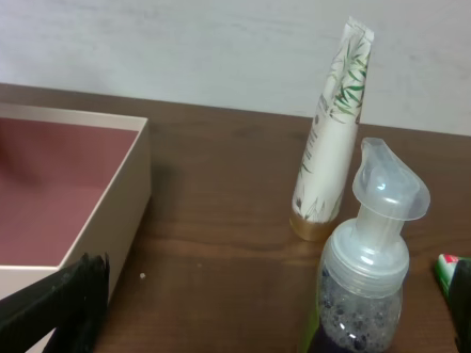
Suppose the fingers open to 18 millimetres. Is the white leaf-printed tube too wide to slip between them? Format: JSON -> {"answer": true}
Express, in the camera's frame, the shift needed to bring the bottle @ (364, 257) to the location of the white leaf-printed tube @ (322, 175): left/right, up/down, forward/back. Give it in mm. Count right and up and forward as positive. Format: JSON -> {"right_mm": -2, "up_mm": 33, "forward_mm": 147}
